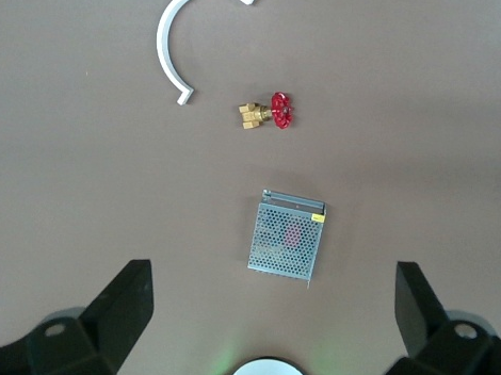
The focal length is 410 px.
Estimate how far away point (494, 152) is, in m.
0.615
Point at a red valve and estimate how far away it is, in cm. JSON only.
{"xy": [283, 108], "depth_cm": 57.6}
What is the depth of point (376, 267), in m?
0.661
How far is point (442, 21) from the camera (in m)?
0.580
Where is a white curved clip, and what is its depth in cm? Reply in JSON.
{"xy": [174, 6], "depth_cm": 57.6}
